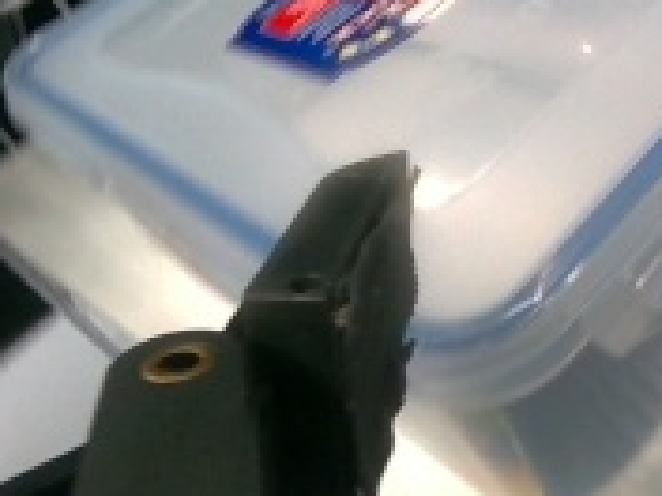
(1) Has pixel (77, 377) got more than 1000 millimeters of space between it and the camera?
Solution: No.
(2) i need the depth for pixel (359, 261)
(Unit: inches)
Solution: 3.3 inches.
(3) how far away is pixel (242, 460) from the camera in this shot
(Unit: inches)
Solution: 2.5 inches.
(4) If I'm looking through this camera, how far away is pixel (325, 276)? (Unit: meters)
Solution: 0.081 meters.
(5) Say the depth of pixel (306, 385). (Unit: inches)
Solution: 3.2 inches.
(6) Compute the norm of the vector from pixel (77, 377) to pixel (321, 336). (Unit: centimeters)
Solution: 52.9 centimeters.
